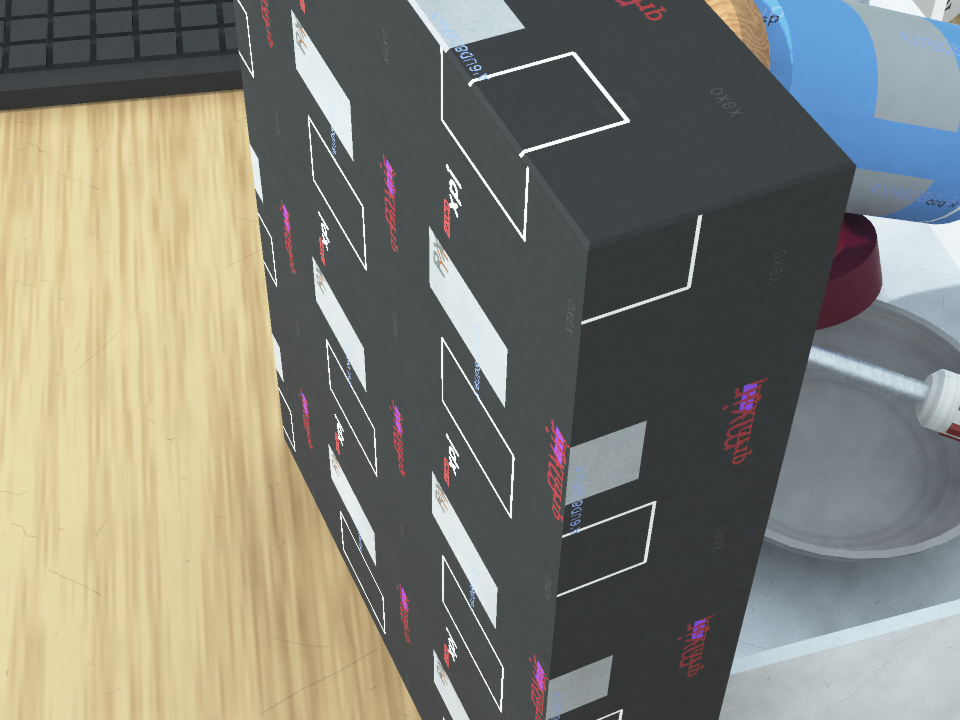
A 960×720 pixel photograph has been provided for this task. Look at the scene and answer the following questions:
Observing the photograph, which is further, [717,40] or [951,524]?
[951,524]

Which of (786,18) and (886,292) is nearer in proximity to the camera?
(786,18)

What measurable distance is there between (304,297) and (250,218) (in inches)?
7.79

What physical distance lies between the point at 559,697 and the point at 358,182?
13.0 centimetres

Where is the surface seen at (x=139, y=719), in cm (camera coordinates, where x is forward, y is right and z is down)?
(51.6, -10.9, 11.5)

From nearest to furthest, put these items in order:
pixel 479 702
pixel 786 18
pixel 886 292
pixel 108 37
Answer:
pixel 479 702 < pixel 786 18 < pixel 886 292 < pixel 108 37

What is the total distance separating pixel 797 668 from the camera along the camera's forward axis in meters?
0.454

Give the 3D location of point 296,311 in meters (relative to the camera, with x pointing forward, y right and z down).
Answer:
(0.501, -0.057, -0.015)

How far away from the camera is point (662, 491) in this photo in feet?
1.080

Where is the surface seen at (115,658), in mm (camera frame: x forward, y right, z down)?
(531, -120, 98)

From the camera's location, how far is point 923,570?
1.823ft

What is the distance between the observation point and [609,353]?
0.288 metres

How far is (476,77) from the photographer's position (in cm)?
29.4

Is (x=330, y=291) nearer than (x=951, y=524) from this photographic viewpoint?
Yes

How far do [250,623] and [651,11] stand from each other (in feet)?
0.984

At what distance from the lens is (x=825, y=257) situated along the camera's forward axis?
0.296m

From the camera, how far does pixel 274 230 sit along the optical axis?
494mm

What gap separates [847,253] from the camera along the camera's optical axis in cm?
57.4

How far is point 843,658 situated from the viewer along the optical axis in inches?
18.02

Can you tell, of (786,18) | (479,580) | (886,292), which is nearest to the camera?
(479,580)

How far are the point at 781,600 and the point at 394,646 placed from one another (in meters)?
0.132

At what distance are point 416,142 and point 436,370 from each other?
62 mm

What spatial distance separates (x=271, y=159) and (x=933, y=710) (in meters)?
0.264
